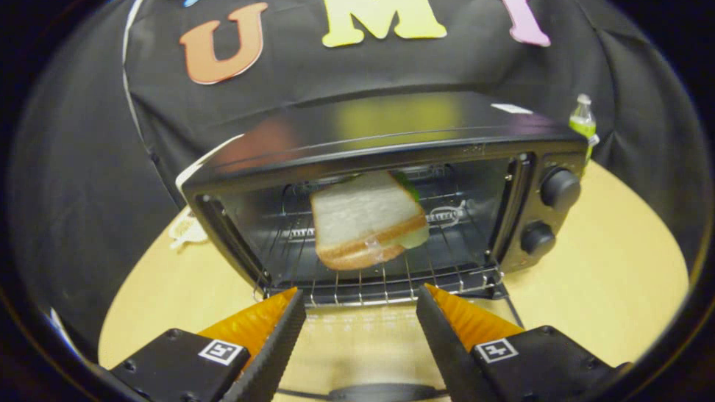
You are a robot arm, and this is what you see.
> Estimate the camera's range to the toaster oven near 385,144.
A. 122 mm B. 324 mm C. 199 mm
A.
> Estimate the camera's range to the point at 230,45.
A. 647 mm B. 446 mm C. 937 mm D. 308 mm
B.
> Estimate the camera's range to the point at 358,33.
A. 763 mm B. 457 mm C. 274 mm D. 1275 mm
B.
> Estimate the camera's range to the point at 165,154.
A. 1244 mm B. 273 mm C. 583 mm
C.
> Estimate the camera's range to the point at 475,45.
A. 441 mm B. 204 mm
A.
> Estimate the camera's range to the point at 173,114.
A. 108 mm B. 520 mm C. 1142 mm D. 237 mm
B.
